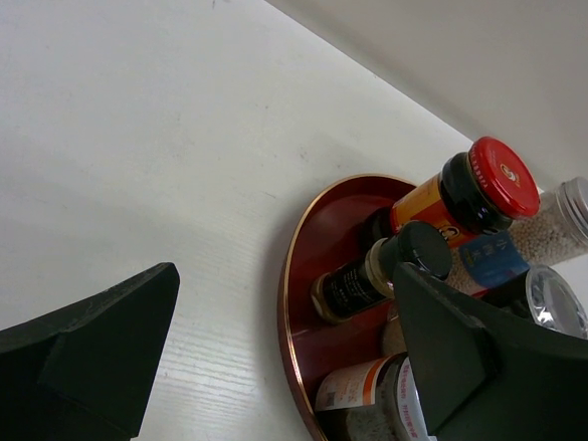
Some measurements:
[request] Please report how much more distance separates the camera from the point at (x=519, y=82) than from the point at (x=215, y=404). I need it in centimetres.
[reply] 30.9 cm
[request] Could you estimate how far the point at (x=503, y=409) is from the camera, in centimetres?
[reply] 7.0 cm
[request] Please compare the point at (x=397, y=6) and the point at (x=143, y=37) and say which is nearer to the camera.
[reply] the point at (x=143, y=37)
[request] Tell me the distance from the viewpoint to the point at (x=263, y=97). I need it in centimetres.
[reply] 38.7 cm
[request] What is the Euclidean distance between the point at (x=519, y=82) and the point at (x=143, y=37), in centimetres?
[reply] 49.0 cm
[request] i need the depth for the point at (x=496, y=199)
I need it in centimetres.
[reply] 25.9 cm
